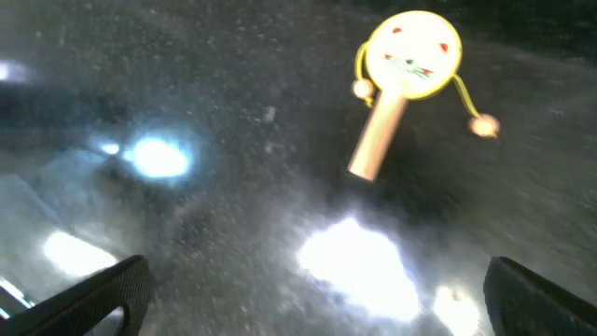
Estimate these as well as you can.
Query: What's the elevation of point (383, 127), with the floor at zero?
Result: 0.016 meters
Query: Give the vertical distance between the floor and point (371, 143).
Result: 0.017 meters
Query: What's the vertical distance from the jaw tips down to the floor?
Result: 0.103 meters
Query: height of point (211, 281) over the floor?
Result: 0.000 meters
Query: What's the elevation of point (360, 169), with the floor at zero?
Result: 0.017 meters
